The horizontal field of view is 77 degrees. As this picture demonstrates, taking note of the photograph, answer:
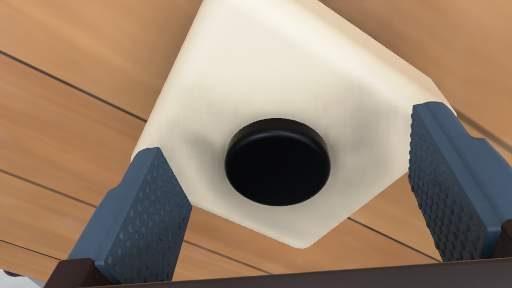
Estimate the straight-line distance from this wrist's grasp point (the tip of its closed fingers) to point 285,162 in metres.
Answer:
0.018

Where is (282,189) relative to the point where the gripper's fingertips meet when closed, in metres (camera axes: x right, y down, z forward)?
(0.001, 0.015, 0.030)

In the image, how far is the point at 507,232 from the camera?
67 millimetres

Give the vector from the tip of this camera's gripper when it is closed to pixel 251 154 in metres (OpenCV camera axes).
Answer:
(-0.014, -0.003, 0.017)

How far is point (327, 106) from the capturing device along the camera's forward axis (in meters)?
0.140

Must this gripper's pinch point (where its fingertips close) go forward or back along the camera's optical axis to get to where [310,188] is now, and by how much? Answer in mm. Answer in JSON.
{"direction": "forward", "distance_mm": 28}

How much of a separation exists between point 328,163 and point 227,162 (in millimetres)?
47

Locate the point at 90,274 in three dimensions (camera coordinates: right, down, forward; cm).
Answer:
(-4.5, 3.6, 8.7)

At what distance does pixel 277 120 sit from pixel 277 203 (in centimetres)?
4.8

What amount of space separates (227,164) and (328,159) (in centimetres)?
4.7

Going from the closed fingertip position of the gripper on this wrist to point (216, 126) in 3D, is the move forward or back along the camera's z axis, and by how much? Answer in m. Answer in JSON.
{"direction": "forward", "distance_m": 0.020}

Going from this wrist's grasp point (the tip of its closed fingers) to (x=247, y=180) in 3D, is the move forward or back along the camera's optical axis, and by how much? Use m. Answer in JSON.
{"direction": "forward", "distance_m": 0.027}

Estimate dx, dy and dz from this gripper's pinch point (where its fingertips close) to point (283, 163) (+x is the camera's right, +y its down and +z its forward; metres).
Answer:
(0.001, 0.001, 0.019)

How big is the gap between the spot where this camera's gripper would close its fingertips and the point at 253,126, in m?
0.025

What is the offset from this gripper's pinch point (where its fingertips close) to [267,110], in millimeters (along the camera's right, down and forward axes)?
(-7, -23, 13)

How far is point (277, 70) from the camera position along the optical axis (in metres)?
0.131

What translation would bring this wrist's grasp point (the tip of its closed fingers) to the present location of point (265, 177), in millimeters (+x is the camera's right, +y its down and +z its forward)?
(-7, 8, 25)

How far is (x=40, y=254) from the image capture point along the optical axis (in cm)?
38.4

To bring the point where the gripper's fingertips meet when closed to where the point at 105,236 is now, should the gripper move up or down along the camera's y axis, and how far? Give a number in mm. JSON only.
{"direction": "down", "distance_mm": 20}

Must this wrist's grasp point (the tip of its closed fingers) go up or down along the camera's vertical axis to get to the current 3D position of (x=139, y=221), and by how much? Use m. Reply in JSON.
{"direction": "down", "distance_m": 0.018}
